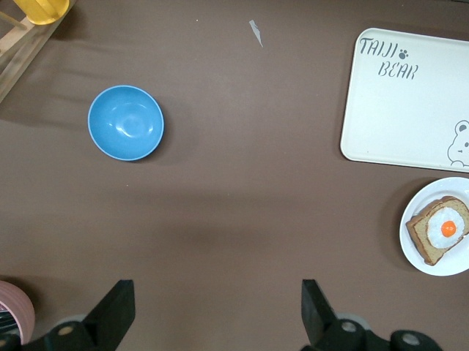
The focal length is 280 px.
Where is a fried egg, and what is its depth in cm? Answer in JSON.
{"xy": [445, 229], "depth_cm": 59.9}
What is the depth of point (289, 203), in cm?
60.8
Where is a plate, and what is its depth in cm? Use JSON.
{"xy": [455, 261], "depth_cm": 63.0}
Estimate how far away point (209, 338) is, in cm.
64.0
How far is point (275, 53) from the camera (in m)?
0.563
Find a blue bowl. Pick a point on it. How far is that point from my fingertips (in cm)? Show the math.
Where the fingertips would meet: pixel (219, 285), depth: about 16.4 cm
Blue bowl: pixel (126, 123), depth: about 55.0 cm
Forward = object depth - fingertip depth = 55.0 - 16.4 = 38.6 cm
Right of the fingertips: about -20.5 cm
Down from the fingertips: about -16.9 cm
Total distance = sqrt(forward^2 + right^2 + down^2) = sqrt(38.6^2 + (-20.5)^2 + (-16.9)^2) = 46.9 cm
